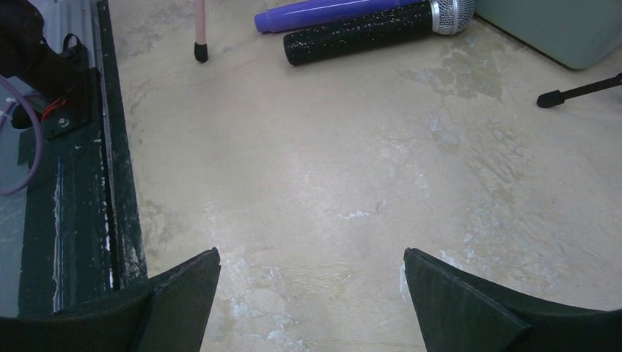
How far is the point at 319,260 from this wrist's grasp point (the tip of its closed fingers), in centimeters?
17.3

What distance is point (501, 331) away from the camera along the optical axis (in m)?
0.072

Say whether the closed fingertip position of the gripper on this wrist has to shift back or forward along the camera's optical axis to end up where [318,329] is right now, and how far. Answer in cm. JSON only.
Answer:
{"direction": "forward", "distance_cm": 14.0}

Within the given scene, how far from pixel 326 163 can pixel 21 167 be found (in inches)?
17.65

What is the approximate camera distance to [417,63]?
1.299 ft

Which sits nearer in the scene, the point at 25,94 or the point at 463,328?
the point at 463,328

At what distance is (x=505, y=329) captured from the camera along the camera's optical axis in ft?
0.232

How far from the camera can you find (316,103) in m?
0.403

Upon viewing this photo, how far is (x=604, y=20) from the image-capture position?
0.282 meters

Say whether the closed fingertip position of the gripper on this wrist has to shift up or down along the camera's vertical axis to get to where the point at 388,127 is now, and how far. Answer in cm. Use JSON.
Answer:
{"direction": "up", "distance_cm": 9.6}

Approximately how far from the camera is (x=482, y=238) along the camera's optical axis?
0.290m

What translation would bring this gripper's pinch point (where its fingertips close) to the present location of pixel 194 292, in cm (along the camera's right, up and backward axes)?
(-4.1, -0.4, 3.3)

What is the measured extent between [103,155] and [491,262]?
49.4cm

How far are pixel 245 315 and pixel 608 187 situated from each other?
14.06 inches

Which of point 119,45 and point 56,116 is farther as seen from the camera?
point 119,45

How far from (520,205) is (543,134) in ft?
0.278

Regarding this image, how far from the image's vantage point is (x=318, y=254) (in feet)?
1.040

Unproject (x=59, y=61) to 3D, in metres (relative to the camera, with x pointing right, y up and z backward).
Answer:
(-0.386, 0.178, -0.471)

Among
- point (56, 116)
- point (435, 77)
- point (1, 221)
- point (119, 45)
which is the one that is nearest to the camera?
point (435, 77)

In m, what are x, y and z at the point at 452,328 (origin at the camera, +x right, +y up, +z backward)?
(0.042, -0.045, -0.096)

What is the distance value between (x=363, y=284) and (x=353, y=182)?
4.16 inches

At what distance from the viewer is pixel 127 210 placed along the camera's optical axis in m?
0.393

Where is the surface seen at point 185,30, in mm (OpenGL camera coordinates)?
(-220, 251, -532)

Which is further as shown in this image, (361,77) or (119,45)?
(119,45)

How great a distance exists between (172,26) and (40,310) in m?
0.459

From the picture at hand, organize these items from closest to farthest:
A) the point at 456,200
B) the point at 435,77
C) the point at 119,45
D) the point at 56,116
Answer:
1. the point at 456,200
2. the point at 435,77
3. the point at 56,116
4. the point at 119,45

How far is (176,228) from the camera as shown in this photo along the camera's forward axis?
0.366m
